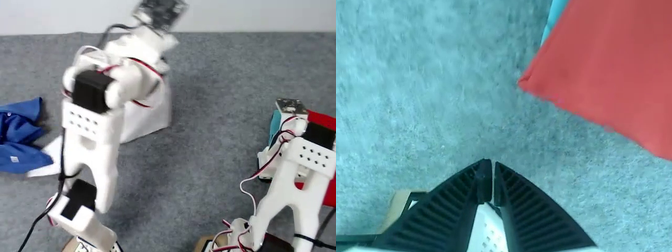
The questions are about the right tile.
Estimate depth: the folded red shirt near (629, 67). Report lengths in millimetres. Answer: 146
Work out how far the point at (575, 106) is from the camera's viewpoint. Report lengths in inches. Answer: 6.1
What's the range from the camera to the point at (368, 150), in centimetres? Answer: 23.4
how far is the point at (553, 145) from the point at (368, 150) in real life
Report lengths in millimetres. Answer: 152
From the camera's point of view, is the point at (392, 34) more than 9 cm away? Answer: yes
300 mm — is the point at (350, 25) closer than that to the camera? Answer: yes
